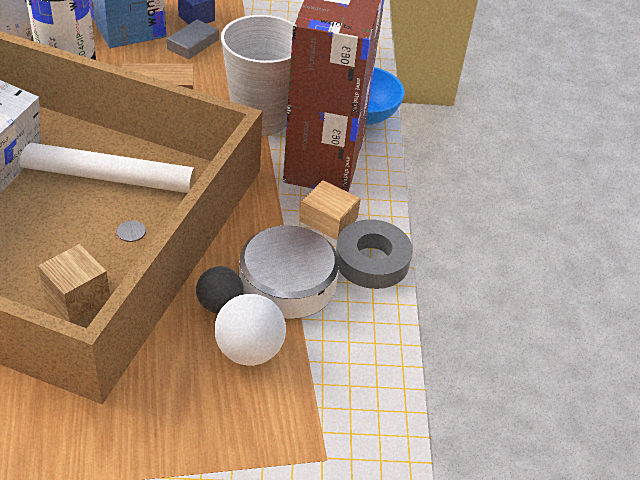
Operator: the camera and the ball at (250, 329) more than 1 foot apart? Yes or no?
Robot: yes
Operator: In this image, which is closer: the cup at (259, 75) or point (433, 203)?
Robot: the cup at (259, 75)
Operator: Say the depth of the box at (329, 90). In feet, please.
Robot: 2.6 feet
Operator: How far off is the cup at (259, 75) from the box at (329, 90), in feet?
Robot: 0.3 feet
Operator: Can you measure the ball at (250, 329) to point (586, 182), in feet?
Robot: 6.1 feet
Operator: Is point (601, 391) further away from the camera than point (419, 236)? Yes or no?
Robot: no
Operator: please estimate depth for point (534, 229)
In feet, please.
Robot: 7.3 feet
